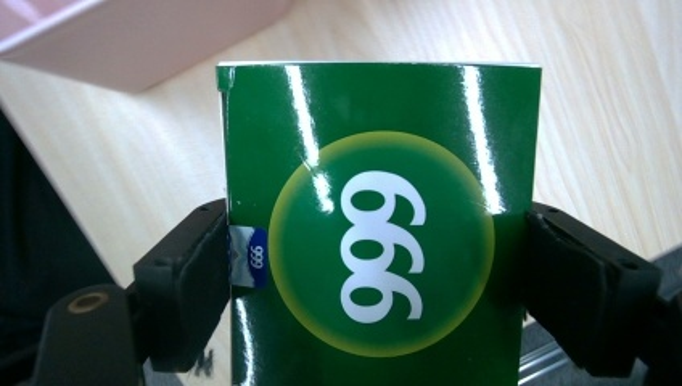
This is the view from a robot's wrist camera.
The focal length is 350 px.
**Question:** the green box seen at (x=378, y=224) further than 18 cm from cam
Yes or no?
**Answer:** No

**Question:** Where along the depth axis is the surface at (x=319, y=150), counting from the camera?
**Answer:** Estimated at 8 cm.

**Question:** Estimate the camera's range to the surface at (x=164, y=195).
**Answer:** Roughly 27 cm from the viewpoint.

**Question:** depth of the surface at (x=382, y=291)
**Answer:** 8 cm, roughly.

